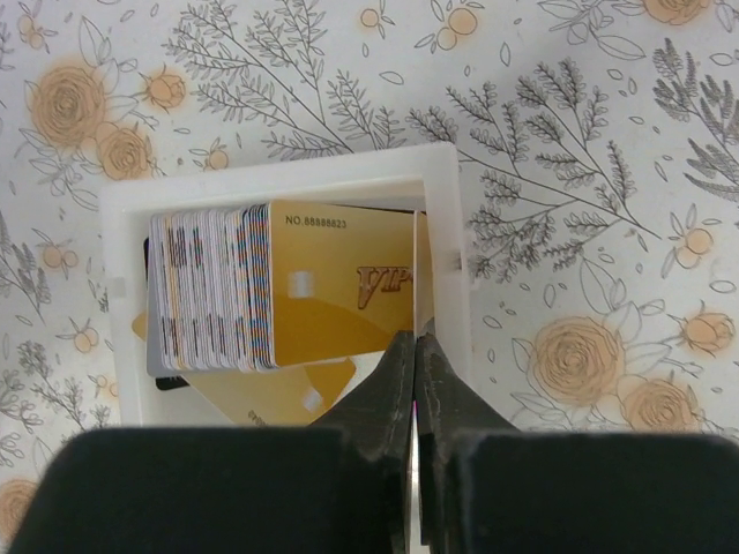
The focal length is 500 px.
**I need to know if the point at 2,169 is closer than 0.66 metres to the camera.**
yes

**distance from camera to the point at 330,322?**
~0.167 metres

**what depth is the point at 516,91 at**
~0.212 metres

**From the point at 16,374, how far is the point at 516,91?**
~0.294 metres

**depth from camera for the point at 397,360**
~0.116 metres

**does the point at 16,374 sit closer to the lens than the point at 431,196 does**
no

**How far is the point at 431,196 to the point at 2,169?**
~0.252 metres

